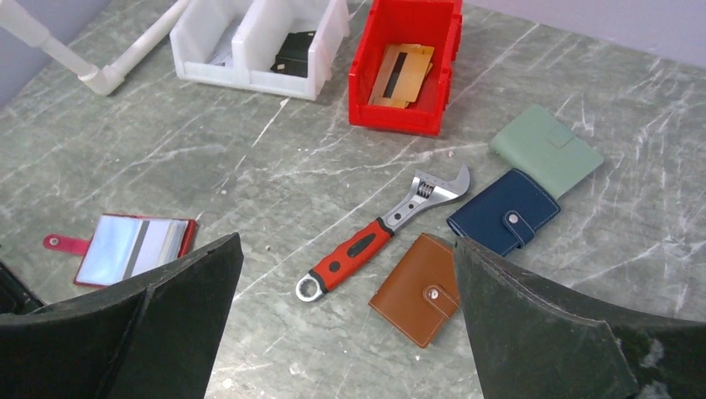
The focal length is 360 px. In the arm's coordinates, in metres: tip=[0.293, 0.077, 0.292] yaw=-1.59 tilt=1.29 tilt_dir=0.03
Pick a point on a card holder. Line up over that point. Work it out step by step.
Card holder: pixel (415, 298)
Where the gripper would land: (397, 313)
Gap right in the image ≈ 0.020 m
Gap up in the image ≈ 0.015 m
Image right, in the arm's axes = (cos(yaw), sin(yaw)) = (cos(-1.59), sin(-1.59)) = (-0.019, -1.000)
Image up, in the arm's axes = (-sin(yaw), cos(yaw)) = (1.000, -0.019)
Move = gap right × image right + gap up × image up = 0.020 × (-0.019, -1.000) + 0.015 × (1.000, -0.019) = (0.015, -0.020) m
New position = tip + move = (0.293, 0.077) + (0.015, -0.020) = (0.308, 0.057) m
Distance to move = √(0.015² + (-0.020)²) = 0.025 m
Lined up already (within 0.02 m)? 0.025 ≥ 0.02, so no
